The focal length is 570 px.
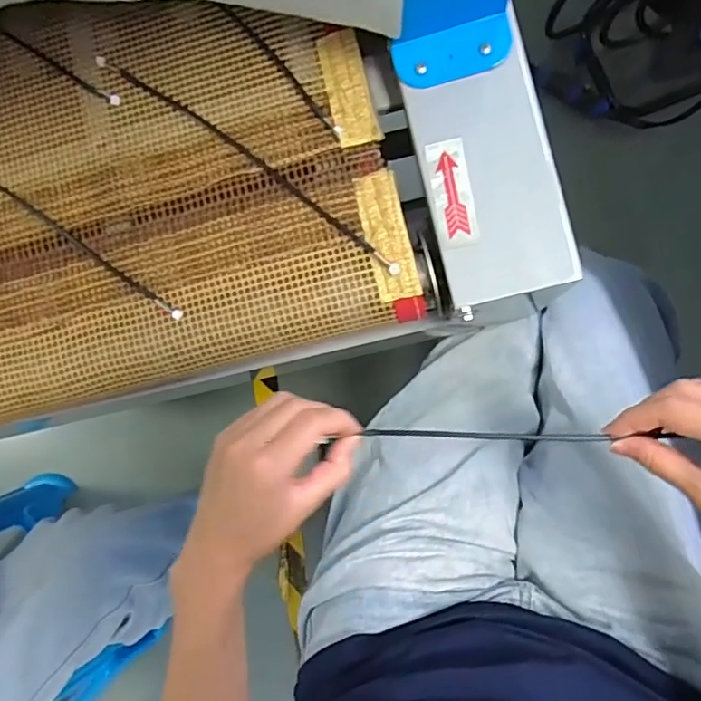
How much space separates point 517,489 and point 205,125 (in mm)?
394

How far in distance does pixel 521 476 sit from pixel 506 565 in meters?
0.083

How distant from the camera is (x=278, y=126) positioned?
0.415m

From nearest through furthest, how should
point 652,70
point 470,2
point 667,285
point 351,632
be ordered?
point 470,2 → point 351,632 → point 652,70 → point 667,285

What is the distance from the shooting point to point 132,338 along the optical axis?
42.1 centimetres

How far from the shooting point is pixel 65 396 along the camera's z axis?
1.422ft

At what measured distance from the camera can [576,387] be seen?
492mm

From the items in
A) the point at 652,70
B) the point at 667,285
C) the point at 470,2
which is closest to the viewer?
the point at 470,2

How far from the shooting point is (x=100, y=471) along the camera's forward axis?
120.1cm

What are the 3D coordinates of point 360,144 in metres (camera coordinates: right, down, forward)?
(0.007, -0.147, 0.408)

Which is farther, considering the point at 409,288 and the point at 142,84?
the point at 142,84

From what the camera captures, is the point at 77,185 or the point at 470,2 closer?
the point at 470,2

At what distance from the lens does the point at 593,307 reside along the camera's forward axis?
0.517m

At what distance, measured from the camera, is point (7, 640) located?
483 millimetres

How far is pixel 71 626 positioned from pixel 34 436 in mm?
715

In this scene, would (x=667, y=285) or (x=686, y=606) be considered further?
(x=667, y=285)

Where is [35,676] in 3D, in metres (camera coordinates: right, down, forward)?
(-0.275, 0.285, 0.501)

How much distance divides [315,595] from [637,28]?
91.2cm

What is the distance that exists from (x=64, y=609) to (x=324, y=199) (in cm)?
41.7

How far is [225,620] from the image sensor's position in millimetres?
323

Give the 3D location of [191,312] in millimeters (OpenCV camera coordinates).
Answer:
(-115, -27, 415)

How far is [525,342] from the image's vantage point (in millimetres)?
545

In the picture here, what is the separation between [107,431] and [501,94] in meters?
1.048
